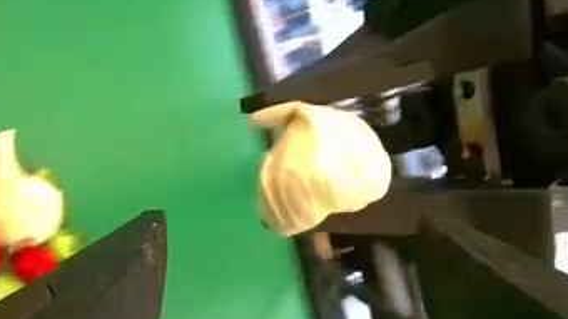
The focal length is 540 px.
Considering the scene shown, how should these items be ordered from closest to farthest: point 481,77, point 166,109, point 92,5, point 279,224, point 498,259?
point 498,259
point 279,224
point 481,77
point 92,5
point 166,109

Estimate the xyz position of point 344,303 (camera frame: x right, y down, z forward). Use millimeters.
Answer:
(87, 211, 819)

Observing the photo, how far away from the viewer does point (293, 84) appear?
14.4cm

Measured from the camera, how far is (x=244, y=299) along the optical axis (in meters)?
0.583

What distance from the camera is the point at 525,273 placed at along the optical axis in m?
0.079

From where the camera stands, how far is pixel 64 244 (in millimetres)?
314

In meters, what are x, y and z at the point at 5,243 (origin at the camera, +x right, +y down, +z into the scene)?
(-0.147, 0.044, 0.274)

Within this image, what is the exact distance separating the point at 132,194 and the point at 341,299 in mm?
463

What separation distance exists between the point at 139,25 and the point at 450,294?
1.586ft

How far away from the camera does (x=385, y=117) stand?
0.190 meters

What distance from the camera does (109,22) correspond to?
0.468m

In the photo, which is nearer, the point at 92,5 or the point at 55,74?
the point at 55,74

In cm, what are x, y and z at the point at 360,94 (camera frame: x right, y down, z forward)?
(2.0, -1.8, 15.1)

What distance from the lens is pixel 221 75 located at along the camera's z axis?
68.7 cm

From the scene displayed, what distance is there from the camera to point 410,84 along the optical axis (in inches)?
6.18

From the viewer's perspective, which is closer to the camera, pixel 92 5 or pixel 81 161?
pixel 81 161

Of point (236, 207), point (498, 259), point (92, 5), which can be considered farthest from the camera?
point (236, 207)

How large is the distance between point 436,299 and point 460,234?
13 mm

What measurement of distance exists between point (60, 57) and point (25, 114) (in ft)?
0.226

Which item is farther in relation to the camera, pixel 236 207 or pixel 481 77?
pixel 236 207

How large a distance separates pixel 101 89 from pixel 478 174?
1.080 ft

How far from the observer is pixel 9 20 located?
1.137 ft
